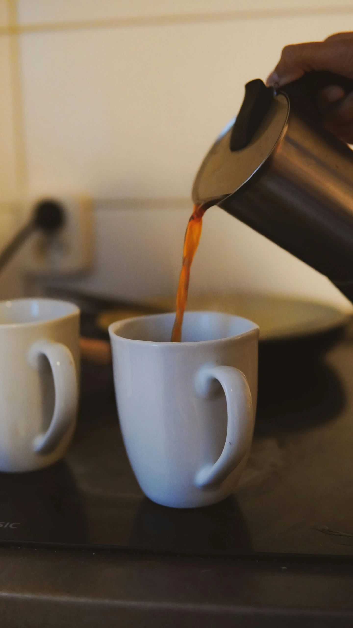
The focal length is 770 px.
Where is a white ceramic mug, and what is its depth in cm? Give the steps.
Pixel: (186, 402)
Endpoints: (186, 312), (190, 506)
Apparent size = sqrt((190 - 186)^2 + (506 - 312)^2) = 194 px
True size: about 10.6 cm
Depth = focal length * true size / apparent size = 770 * 10.6 / 194 = 42.1 cm
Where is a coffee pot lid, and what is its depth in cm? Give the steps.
Pixel: (242, 144)
Endpoints: (200, 204), (279, 93)
Apparent size = sqrt((279 - 200)^2 + (204 - 93)^2) = 136 px
True size: about 8.6 cm
Depth = focal length * true size / apparent size = 770 * 8.6 / 136 = 48.7 cm
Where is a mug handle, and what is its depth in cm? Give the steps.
Pixel: (234, 421)
Endpoints: (221, 481), (229, 367)
Apparent size = sqrt((229 - 221)^2 + (481 - 367)^2) = 114 px
True size: about 6.0 cm
Depth = focal length * true size / apparent size = 770 * 6.0 / 114 = 40.5 cm
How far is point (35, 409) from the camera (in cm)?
47.0
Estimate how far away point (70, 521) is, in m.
0.420
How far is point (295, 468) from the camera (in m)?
0.469
